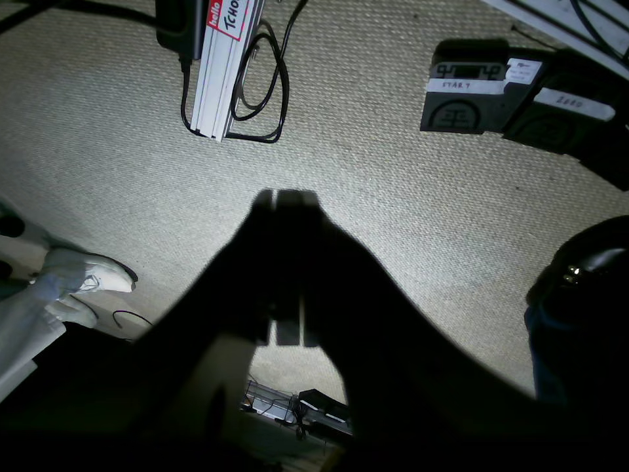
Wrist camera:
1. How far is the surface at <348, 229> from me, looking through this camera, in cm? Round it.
80 centimetres or so.
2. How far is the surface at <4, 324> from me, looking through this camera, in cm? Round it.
100 centimetres or so.
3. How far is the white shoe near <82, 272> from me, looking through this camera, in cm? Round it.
111 centimetres or so.
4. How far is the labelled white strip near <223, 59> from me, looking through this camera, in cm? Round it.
52 centimetres or so.
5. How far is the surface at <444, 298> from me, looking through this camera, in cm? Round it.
90 centimetres or so.
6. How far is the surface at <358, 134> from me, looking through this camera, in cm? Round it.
63 centimetres or so.
